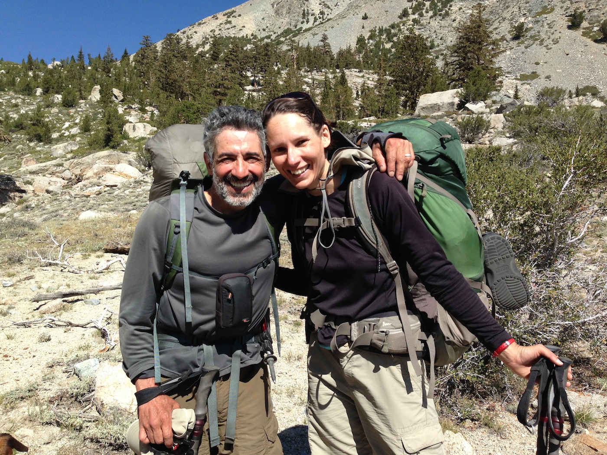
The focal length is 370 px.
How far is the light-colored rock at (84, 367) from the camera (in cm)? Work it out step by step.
Opposite edges: (74, 372), (99, 363)
True size ~ 26.5 cm
Size in pixels = sqrt((99 - 74)**2 + (372 - 363)**2) = 27 px
Distance from the camera = focal length * true size / size in pixels = 370 * 26.5 / 27 = 363.1 cm
